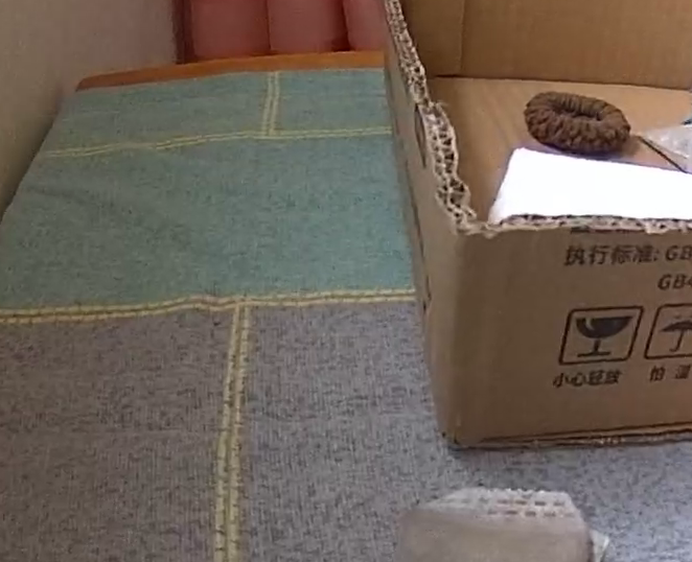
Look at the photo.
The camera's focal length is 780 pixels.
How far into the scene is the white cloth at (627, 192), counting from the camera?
10.6 inches

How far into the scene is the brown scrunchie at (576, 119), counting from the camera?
13.3 inches

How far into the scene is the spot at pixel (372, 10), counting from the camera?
31.4 inches

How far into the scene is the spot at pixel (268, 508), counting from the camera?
8.0 inches

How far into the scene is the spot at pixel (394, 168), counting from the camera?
13.5 inches

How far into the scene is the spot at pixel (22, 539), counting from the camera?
7.7 inches

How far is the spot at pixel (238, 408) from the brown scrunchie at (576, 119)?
8.1 inches

